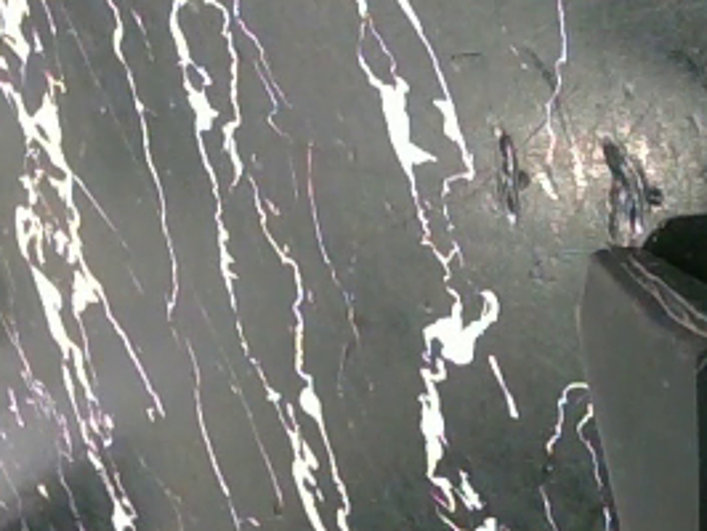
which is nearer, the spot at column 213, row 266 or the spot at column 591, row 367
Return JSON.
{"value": "spot at column 591, row 367"}
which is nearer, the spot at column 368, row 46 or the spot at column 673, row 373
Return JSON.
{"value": "spot at column 673, row 373"}
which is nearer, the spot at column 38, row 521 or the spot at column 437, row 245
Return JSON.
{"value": "spot at column 437, row 245"}
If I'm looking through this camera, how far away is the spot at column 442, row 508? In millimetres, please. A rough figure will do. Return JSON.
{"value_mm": 209}
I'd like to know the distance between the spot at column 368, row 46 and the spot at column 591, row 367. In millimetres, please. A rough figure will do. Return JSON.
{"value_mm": 67}
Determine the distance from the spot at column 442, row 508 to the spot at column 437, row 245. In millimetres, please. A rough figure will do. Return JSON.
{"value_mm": 57}
